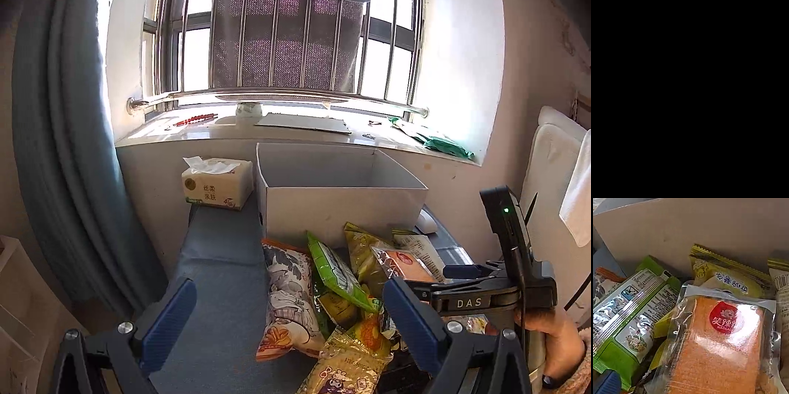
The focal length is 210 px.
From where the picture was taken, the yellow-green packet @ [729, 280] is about 7.4 inches away.
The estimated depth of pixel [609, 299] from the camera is 7.4 inches.
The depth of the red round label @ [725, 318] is 5.9 inches.
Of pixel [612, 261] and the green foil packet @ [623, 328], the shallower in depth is the green foil packet @ [623, 328].
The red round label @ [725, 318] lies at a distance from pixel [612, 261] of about 11.2 inches.
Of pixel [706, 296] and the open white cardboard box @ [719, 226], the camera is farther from the open white cardboard box @ [719, 226].
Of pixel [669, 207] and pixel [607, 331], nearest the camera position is pixel [607, 331].
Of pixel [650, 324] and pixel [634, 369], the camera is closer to pixel [634, 369].
